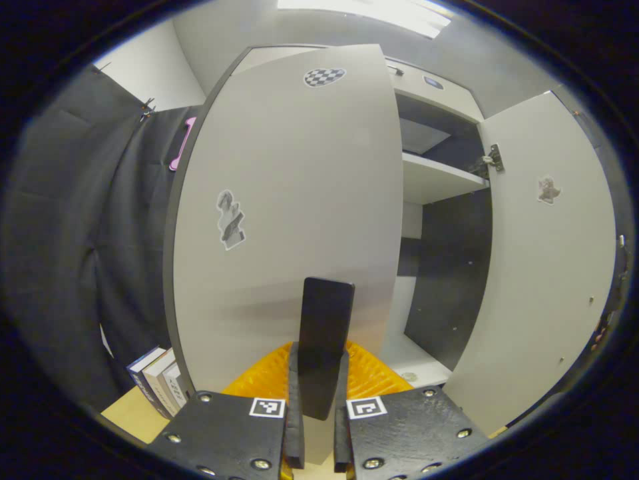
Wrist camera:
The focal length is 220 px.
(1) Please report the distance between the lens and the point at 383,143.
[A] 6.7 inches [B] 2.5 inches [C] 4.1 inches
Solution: A
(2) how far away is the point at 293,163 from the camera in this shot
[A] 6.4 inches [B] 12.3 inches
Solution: A
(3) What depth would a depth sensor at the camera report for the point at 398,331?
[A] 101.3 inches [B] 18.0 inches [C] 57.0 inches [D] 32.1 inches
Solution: B
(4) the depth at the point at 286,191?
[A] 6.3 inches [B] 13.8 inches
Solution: A
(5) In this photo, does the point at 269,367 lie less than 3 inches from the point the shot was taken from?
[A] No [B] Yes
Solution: A
